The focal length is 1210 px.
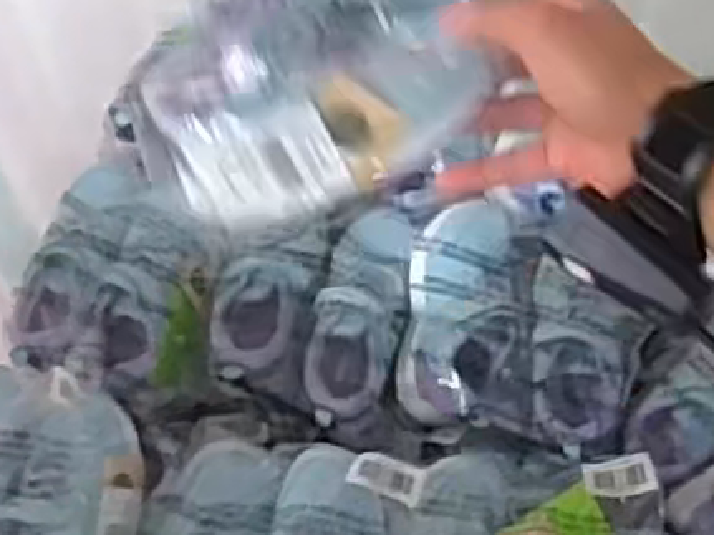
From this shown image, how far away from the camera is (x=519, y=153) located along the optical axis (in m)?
0.56

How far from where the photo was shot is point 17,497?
0.84 metres

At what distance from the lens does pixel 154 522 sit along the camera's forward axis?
0.88 m

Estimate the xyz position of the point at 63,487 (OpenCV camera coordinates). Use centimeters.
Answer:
(-20.0, 15.1, 83.1)

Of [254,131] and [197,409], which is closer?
[254,131]

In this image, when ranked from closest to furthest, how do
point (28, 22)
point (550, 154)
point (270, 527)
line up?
point (550, 154) < point (270, 527) < point (28, 22)

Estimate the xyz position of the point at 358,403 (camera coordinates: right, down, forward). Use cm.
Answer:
(0.1, 10.3, 91.3)

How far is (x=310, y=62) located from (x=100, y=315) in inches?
17.69

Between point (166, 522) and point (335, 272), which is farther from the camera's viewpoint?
point (335, 272)

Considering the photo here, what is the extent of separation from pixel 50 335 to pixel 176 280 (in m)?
0.11

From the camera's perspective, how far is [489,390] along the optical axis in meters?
0.92

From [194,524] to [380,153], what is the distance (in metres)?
0.37

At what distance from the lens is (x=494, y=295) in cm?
92.2

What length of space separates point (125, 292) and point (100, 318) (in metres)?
0.03

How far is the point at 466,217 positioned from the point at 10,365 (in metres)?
0.38

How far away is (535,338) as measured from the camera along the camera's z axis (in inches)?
35.58

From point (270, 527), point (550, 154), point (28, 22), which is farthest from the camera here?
point (28, 22)

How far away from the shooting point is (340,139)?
1.908 feet

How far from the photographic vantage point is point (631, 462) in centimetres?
82.0

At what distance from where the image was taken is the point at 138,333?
961mm

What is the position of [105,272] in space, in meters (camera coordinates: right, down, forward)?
(-0.199, 0.004, 0.960)

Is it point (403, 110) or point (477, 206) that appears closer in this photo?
point (403, 110)

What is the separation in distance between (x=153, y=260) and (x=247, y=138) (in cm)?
37.9
